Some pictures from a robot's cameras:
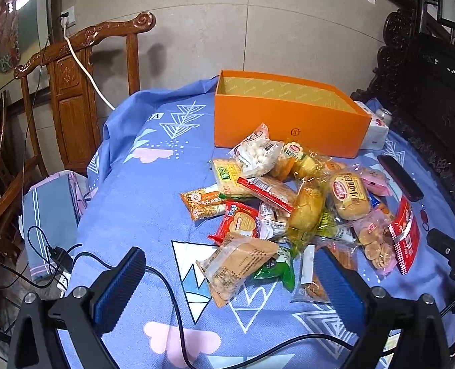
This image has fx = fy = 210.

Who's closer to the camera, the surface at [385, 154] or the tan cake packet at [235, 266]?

The tan cake packet at [235, 266]

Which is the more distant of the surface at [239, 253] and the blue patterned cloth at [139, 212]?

The blue patterned cloth at [139, 212]

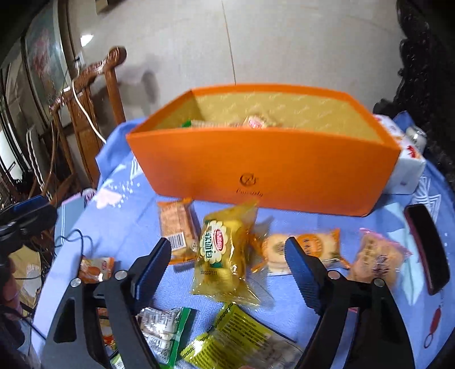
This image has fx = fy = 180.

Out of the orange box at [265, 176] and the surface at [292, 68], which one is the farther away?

The surface at [292, 68]

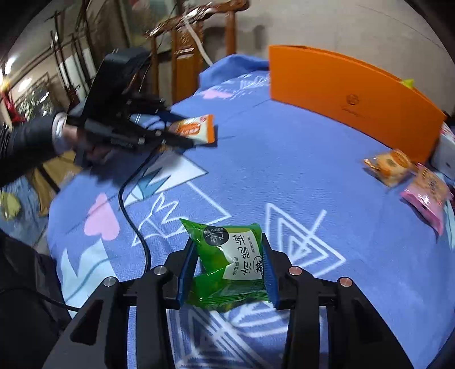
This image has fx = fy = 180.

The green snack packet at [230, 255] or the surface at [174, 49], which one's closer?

The green snack packet at [230, 255]

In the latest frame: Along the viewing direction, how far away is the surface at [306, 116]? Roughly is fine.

0.26 m

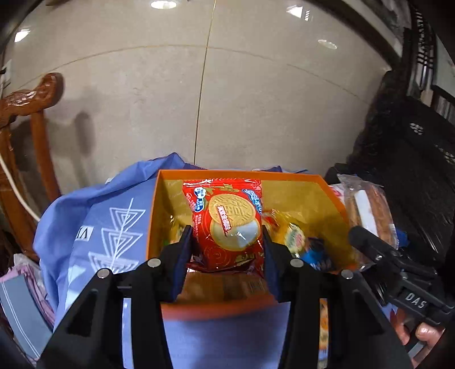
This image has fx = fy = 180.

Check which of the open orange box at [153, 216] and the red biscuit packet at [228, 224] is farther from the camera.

The open orange box

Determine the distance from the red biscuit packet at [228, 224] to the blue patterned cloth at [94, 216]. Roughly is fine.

0.35 m

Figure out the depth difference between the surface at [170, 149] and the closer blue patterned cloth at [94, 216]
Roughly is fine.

0.10 m

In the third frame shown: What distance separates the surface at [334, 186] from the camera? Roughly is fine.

0.16 m

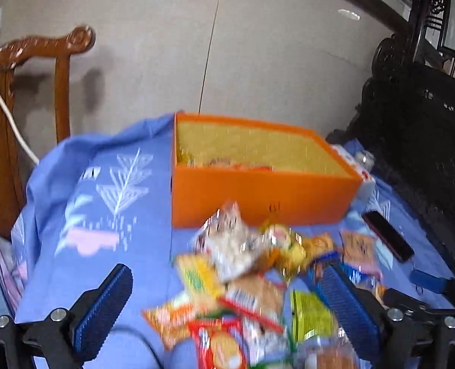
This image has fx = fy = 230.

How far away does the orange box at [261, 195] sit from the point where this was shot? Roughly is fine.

0.34 m

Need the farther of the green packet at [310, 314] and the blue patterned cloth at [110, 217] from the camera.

The blue patterned cloth

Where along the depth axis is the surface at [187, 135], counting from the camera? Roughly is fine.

0.49 m

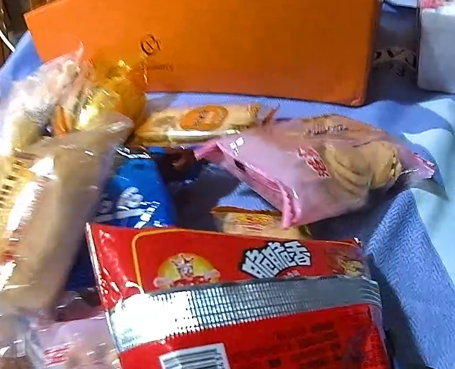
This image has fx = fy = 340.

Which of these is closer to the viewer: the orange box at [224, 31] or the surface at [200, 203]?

The surface at [200, 203]

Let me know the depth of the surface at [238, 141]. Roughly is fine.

0.17 m

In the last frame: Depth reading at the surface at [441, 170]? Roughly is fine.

0.17 m

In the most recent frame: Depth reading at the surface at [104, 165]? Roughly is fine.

0.15 m

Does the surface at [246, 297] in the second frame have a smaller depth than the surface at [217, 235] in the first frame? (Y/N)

Y

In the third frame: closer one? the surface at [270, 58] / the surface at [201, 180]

The surface at [201, 180]

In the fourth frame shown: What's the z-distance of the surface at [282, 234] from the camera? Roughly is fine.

0.27 m

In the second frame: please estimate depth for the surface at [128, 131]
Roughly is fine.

0.43 m

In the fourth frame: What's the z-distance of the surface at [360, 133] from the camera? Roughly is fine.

0.45 m

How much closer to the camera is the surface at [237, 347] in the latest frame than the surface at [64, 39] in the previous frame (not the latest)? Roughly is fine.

0.23 m

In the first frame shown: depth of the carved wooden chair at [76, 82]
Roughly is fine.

0.47 m

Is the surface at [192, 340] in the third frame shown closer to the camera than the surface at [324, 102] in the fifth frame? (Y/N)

Y

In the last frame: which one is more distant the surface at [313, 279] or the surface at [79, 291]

The surface at [79, 291]

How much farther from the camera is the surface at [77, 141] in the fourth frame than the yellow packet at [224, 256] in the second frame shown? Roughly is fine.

0.18 m

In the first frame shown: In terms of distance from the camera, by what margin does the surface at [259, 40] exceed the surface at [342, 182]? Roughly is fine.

0.28 m

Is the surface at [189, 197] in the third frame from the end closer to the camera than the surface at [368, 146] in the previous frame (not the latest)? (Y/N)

Y

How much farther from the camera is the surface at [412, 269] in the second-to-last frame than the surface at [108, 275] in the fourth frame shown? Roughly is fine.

0.30 m

